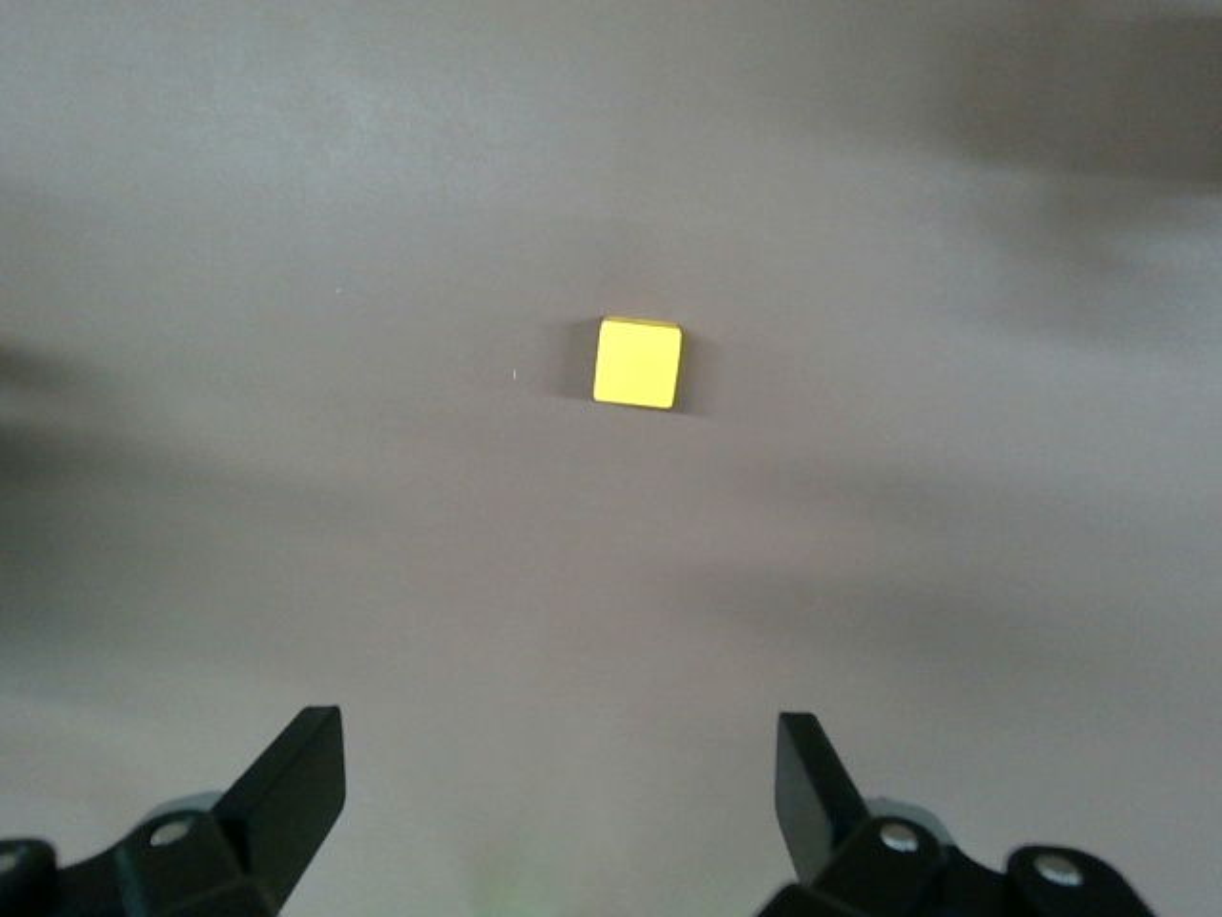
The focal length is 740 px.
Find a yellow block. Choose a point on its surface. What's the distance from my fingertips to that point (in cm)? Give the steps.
Where the fingertips would meet: pixel (567, 730), depth ~ 16.4 cm
Yellow block: pixel (638, 348), depth ~ 45.5 cm
Ahead = object depth - fingertip depth = 45.5 - 16.4 = 29.1 cm
Right of the fingertips ~ 2.5 cm
Down from the fingertips ~ -12.9 cm
Distance = sqrt(ahead**2 + right**2 + down**2) = sqrt(29.1**2 + 2.5**2 + (-12.9)**2) = 31.9 cm
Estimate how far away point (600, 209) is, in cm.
48.2
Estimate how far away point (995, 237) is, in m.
0.48
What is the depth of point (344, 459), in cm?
53.1
